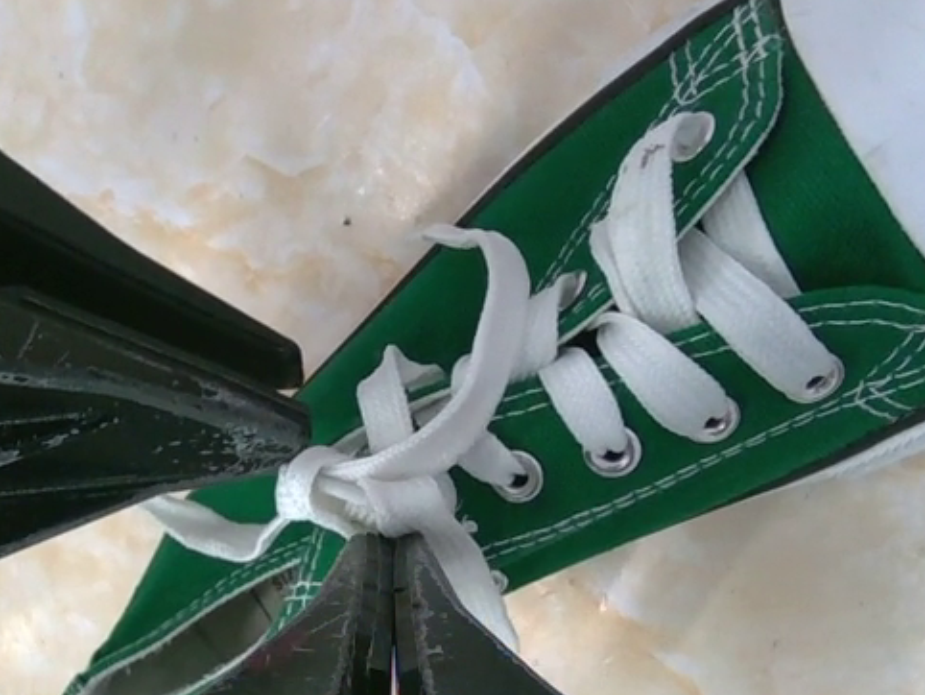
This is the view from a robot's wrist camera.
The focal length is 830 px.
How far sideways must you move the gripper to be aligned with the shoe at (872, 198)? Answer in a sentence.
The lateral shift required before the jaws line up with the shoe at (872, 198) is 7.6 cm right.
How far forward along the gripper's pointing direction does the shoe at (872, 198) sit relative to the gripper's fingertips? Answer in a sentence.
The fingertips would draw level with the shoe at (872, 198) after a forward move of 3.0 cm.
